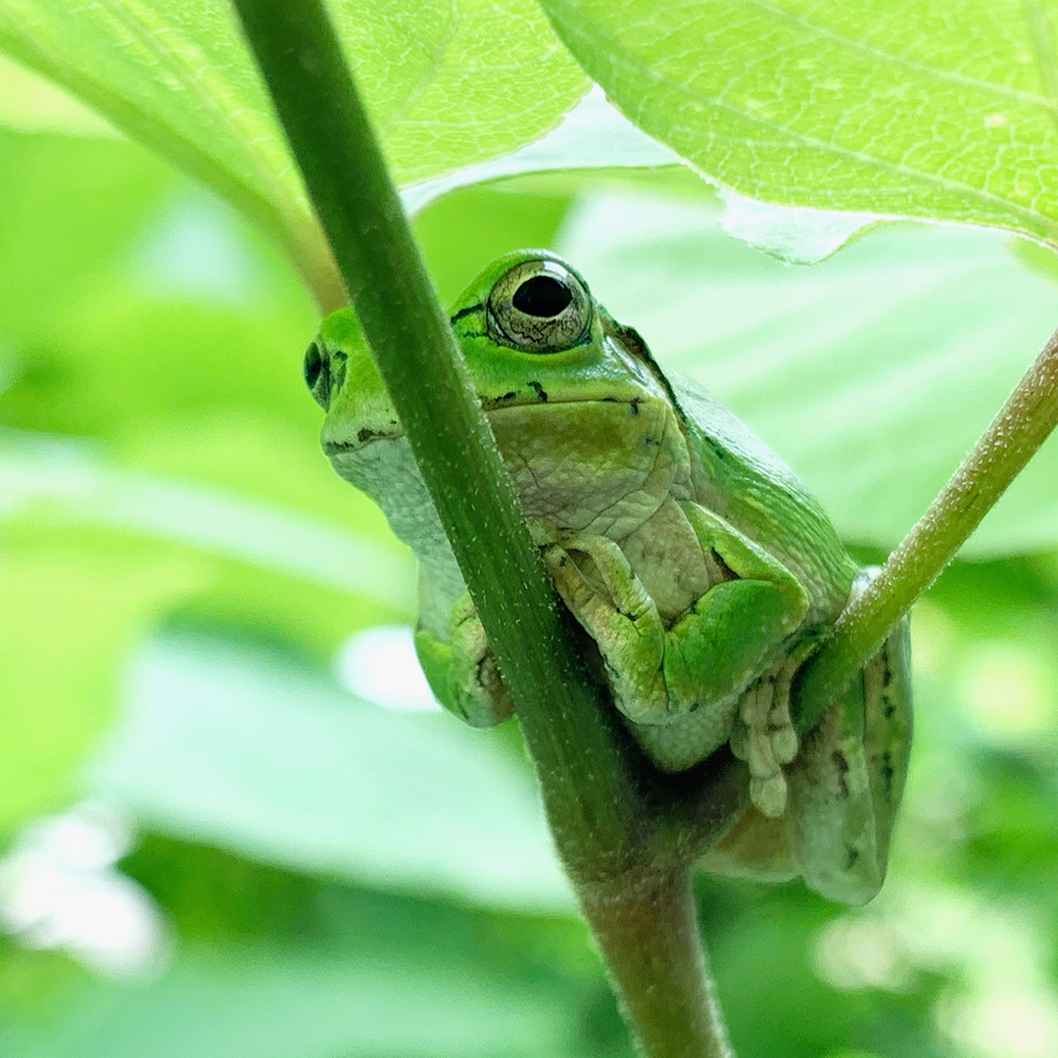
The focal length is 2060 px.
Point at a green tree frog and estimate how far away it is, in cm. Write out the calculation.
Location: (644, 563)
Edges: (347, 309), (887, 848)
Span in the image = sqrt((887 - 347)**2 + (848 - 309)**2) = 763 px
True span ~ 3.5 cm
Depth = focal length * true span / span in the image = 2060 * 3.5 / 763 = 9.4 cm
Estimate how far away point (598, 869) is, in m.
0.083
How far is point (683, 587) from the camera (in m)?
0.095
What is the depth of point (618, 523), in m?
0.096
